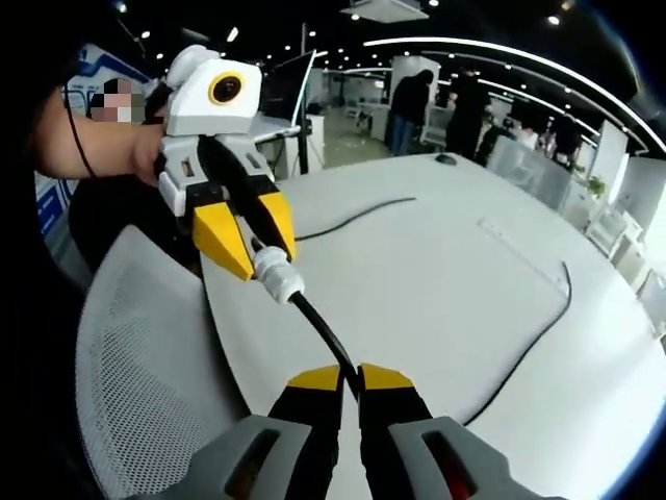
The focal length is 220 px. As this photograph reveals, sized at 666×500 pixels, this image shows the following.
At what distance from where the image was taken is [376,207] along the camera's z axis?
494 mm

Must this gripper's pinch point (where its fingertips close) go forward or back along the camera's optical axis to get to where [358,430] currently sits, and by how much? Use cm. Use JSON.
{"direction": "forward", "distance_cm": 5.2}

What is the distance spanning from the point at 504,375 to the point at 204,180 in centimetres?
37.6

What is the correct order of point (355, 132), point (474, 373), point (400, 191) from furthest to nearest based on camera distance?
point (355, 132) → point (400, 191) → point (474, 373)

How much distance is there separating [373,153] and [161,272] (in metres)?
3.367

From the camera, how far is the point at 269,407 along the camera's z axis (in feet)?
0.626

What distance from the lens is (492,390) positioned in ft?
0.639

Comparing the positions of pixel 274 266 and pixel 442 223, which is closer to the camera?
pixel 274 266

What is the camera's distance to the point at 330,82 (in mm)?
3876

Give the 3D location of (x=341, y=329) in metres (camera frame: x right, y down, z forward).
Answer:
(0.000, 0.090, 0.271)

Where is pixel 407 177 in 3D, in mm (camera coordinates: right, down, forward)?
(209, -259, 647)

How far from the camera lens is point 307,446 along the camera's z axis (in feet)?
0.144

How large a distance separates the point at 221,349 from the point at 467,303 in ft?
1.200

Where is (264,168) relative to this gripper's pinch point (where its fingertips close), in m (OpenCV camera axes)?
(-0.059, -0.126, 0.015)

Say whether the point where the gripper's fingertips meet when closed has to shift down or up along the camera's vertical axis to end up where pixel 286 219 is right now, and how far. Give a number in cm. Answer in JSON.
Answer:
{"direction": "up", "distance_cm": 8.6}

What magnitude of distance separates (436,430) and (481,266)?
398 millimetres

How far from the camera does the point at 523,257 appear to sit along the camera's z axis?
0.383 metres

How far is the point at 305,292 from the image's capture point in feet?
1.030

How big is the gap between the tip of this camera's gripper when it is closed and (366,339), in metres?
0.144

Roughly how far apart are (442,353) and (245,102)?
337 mm

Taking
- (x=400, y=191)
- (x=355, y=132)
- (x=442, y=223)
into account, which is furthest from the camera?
(x=355, y=132)

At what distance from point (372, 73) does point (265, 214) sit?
5448 mm

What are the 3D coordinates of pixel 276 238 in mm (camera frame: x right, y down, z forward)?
(-37, -12, 122)

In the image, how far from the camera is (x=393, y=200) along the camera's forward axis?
0.524 metres

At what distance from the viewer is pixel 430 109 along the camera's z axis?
2182mm

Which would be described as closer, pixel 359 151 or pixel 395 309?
pixel 395 309

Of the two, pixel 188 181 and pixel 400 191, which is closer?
pixel 188 181
